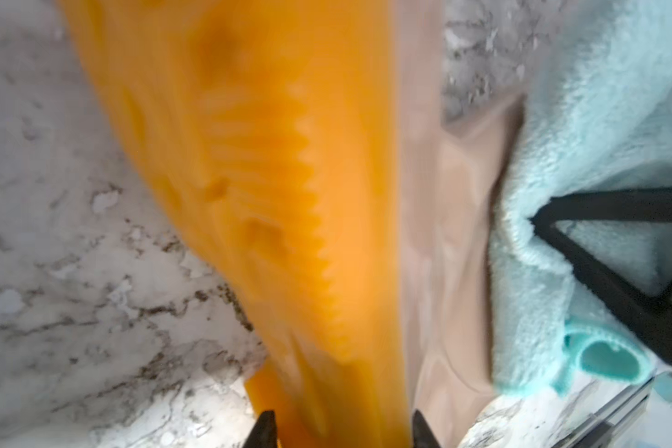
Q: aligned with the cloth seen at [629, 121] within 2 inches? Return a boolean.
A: false
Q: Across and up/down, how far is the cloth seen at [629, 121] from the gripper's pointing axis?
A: right: 115 millimetres; up: 75 millimetres
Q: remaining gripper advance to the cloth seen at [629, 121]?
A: about 65 millimetres
